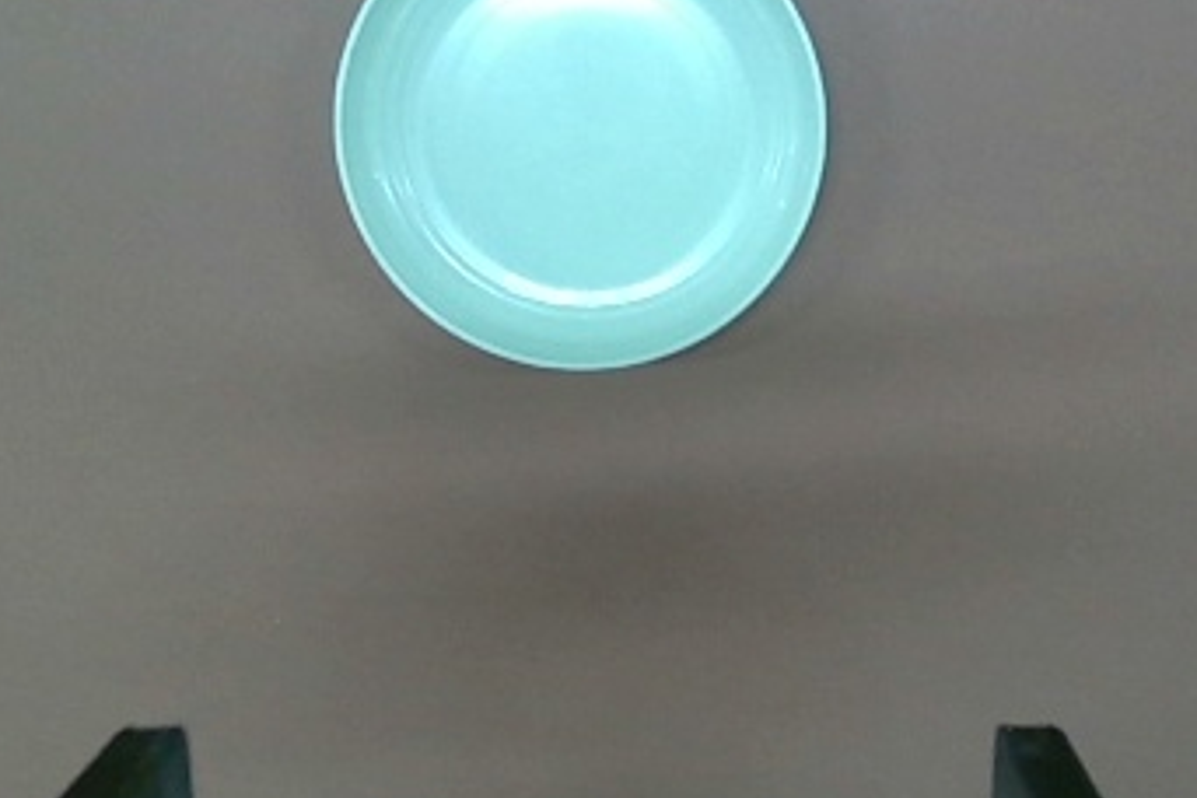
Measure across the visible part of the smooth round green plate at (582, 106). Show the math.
True span: about 19.6 cm
Edge pixels: (337, 124), (824, 124)
Apparent span = 824 - 337 = 487 px
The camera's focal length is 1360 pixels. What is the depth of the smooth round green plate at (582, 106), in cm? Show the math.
Distance = focal length * true span / apparent span = 1360 * 19.6 / 487 = 54.7 cm
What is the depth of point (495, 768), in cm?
61.4
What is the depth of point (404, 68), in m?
0.56
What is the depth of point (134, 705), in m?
0.61
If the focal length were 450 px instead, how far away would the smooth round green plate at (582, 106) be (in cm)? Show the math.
Distance = focal length * true span / apparent span = 450 * 19.6 / 487 = 18.1 cm
